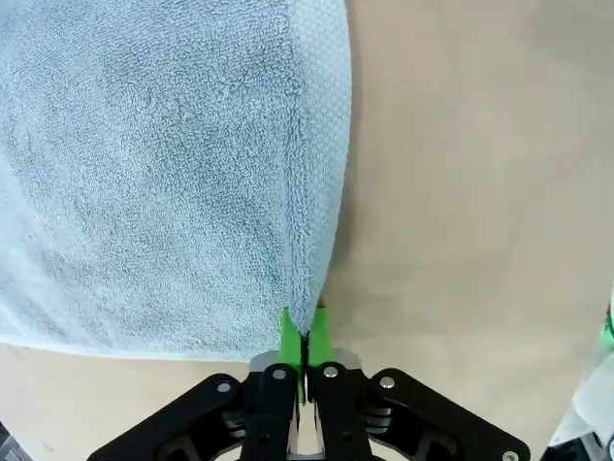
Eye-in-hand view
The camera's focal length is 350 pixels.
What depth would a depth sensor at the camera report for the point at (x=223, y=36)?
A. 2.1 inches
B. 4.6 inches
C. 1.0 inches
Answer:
B
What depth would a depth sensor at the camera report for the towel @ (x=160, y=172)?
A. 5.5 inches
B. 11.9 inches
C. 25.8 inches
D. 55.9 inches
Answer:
A
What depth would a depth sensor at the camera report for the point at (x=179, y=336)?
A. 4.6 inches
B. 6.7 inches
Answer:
B
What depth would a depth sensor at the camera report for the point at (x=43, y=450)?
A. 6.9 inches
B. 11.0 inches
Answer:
B
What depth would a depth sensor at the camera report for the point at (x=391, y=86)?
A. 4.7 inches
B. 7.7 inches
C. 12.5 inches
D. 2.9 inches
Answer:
A
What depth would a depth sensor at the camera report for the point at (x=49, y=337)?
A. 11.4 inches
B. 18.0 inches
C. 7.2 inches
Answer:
C
